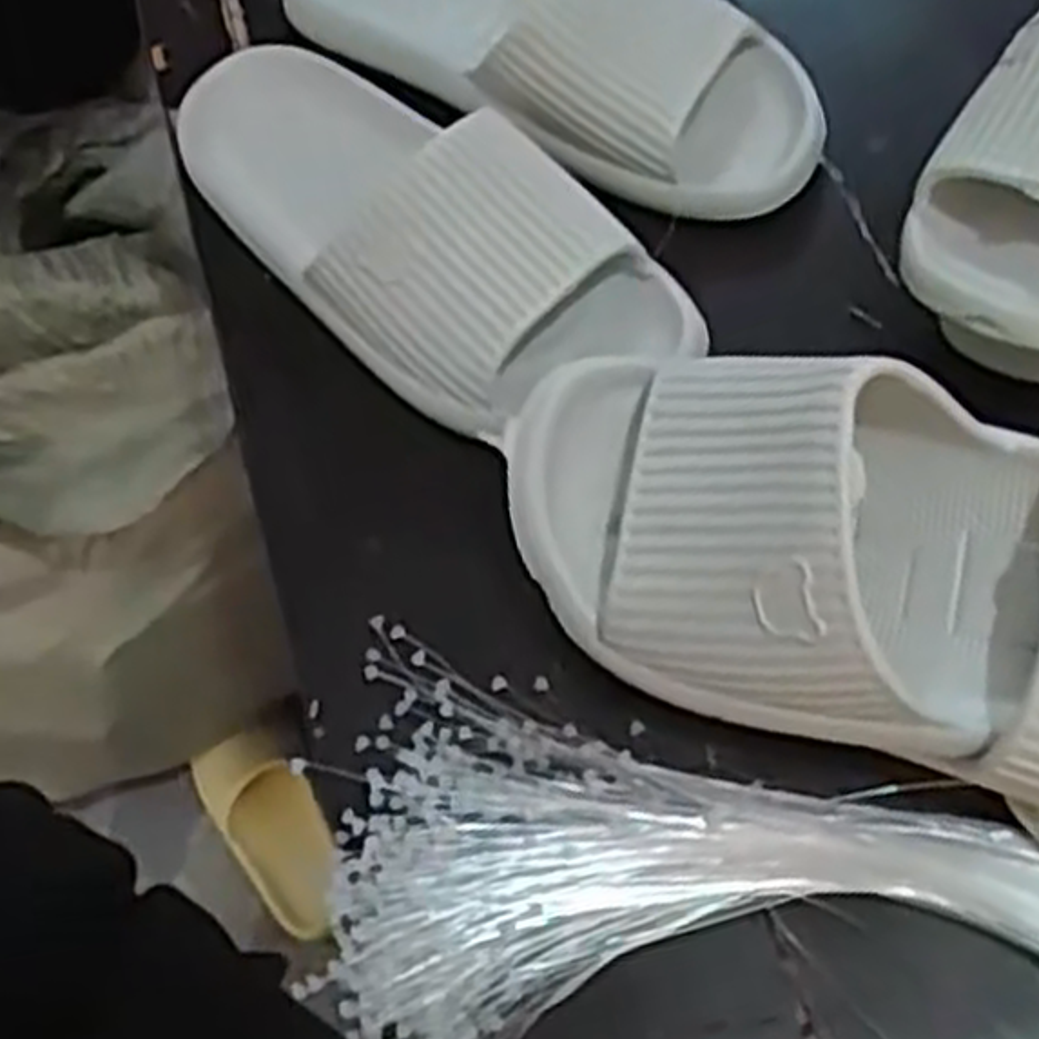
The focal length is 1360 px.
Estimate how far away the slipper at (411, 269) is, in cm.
54.3
